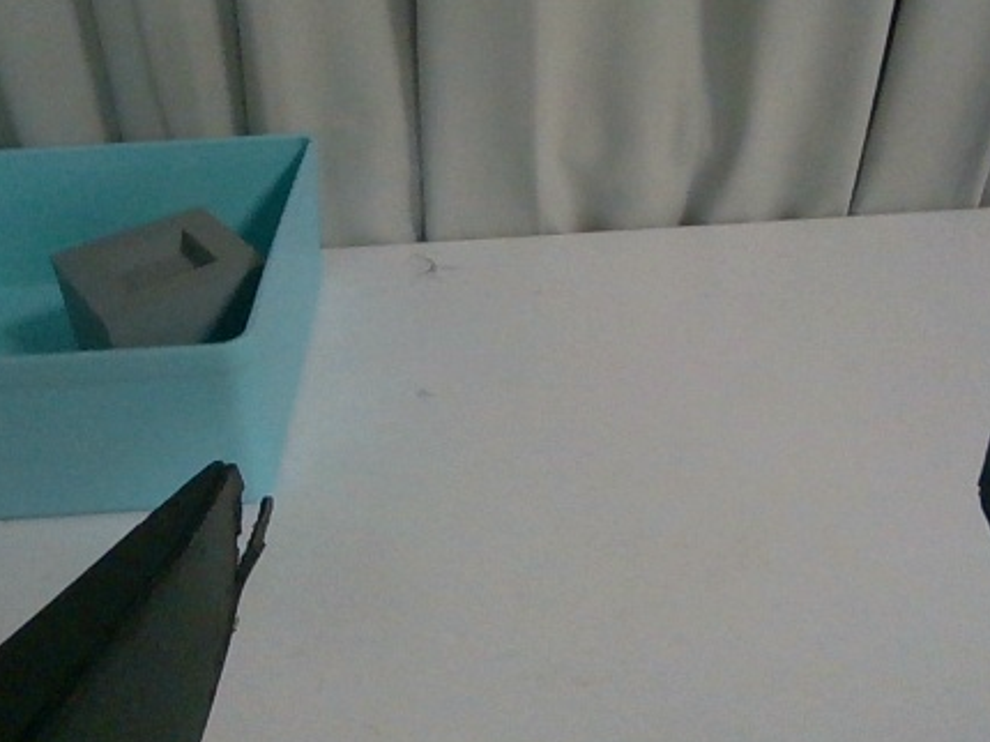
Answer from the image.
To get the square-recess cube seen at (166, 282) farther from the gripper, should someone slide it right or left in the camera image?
left

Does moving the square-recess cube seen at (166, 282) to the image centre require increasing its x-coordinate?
yes

